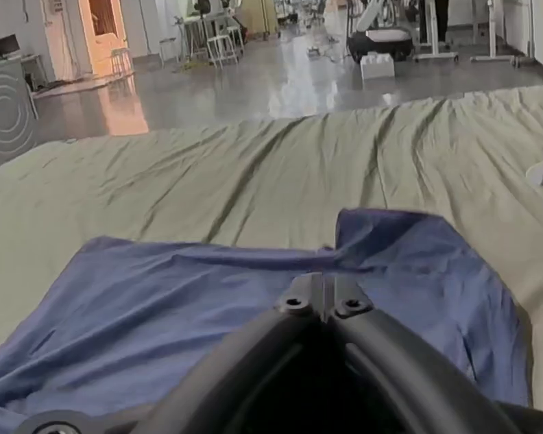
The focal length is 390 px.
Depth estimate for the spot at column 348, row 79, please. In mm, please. The depth is 3565 millimetres.
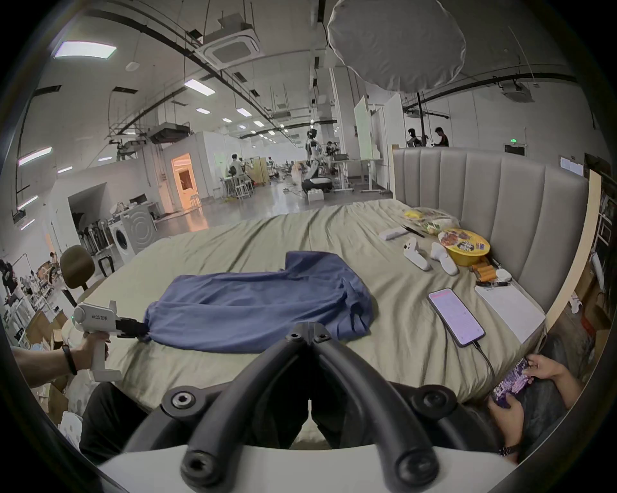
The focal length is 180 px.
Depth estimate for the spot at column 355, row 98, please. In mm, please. The depth is 4491 millimetres.
